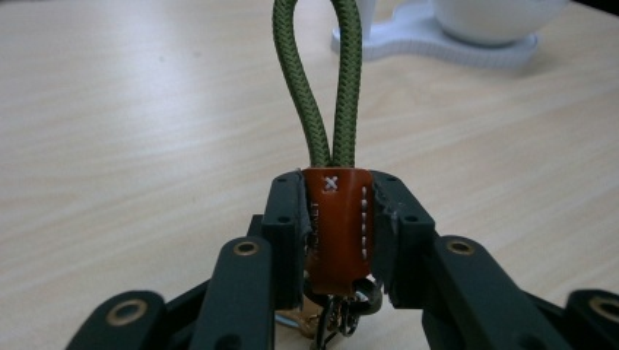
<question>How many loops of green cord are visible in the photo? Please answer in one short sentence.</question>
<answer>There is one loop of green cord.</answer>
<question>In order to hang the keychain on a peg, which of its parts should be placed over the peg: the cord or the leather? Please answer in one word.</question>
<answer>Cord</answer>
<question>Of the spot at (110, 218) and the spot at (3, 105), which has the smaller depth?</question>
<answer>the spot at (110, 218)</answer>
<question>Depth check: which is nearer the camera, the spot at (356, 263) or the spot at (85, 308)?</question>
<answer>the spot at (356, 263)</answer>
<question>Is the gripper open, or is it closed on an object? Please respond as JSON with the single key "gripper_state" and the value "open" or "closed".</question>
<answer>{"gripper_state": "closed"}</answer>
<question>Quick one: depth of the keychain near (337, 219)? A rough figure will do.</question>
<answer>0.09 metres</answer>
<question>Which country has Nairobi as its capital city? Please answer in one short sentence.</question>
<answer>Nairobi is the capital city of Kenya.</answer>
